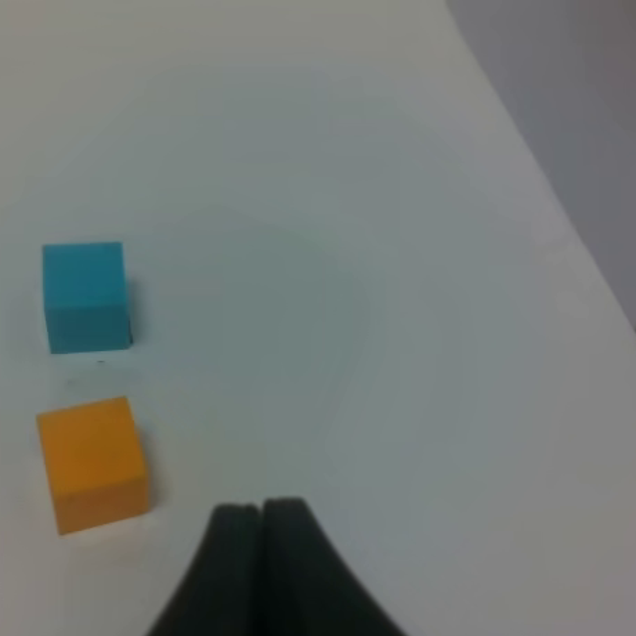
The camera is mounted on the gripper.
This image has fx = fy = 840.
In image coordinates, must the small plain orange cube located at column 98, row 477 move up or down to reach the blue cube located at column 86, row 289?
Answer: Up
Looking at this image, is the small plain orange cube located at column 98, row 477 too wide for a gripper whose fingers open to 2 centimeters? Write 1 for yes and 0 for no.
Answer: 1
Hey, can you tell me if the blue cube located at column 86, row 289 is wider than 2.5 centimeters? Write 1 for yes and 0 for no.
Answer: 1
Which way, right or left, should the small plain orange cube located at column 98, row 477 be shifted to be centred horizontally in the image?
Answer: Right
